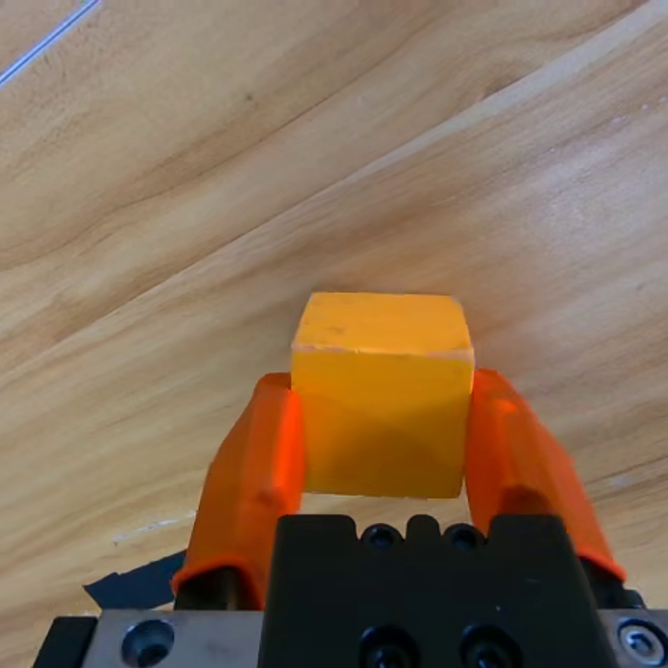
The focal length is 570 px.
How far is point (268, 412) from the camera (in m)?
0.122
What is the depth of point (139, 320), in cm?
17.4
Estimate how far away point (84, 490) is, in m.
0.207
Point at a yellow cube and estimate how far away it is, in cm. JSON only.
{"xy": [381, 373], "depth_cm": 12.6}
